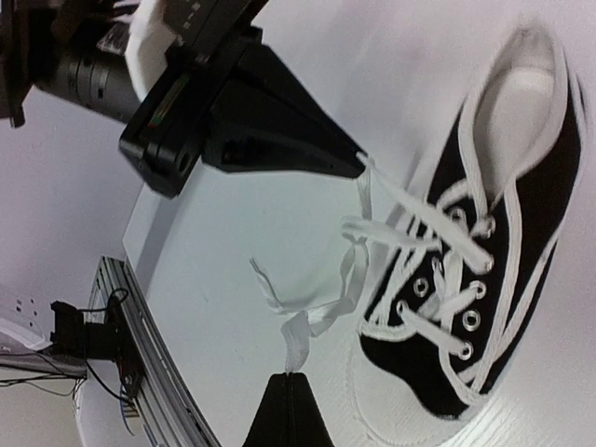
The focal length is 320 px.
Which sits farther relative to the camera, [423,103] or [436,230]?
[423,103]

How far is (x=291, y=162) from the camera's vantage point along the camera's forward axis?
0.168m

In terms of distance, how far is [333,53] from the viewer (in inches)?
11.90

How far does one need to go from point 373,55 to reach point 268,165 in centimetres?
18.0

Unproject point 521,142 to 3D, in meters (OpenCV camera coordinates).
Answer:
(0.124, -0.044, 0.138)

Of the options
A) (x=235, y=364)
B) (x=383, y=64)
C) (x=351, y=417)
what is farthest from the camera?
(x=235, y=364)

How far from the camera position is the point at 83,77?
13.3 cm

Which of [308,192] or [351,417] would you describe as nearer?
[351,417]

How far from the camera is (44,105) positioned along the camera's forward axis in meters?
0.397

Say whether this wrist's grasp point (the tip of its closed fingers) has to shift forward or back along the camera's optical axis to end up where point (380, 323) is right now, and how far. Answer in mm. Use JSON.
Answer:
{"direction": "forward", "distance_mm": 71}

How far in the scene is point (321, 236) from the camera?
260 mm

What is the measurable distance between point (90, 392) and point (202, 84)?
774 mm

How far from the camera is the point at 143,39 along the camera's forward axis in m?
0.115

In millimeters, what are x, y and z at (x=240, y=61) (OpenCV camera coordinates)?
(-23, -74, 133)

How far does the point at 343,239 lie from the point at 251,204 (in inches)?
4.87

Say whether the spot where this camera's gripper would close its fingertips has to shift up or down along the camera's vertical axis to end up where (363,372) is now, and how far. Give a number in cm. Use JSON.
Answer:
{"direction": "down", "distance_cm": 3.3}

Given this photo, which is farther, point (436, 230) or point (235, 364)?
point (235, 364)

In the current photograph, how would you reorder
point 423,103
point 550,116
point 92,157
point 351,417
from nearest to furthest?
point 550,116 → point 351,417 → point 423,103 → point 92,157

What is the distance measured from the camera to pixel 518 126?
0.141 metres

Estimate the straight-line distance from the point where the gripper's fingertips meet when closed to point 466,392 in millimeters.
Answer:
94

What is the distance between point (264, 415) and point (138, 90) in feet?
0.466

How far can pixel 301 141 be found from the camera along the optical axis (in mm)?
140

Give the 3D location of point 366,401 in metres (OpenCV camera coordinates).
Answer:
(0.043, 0.101, 0.160)

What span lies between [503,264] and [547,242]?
22 mm

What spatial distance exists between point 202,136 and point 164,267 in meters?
0.352

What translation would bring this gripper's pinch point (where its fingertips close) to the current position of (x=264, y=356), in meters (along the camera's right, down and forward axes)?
(-0.023, 0.066, 0.178)

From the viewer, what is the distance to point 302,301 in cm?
25.8
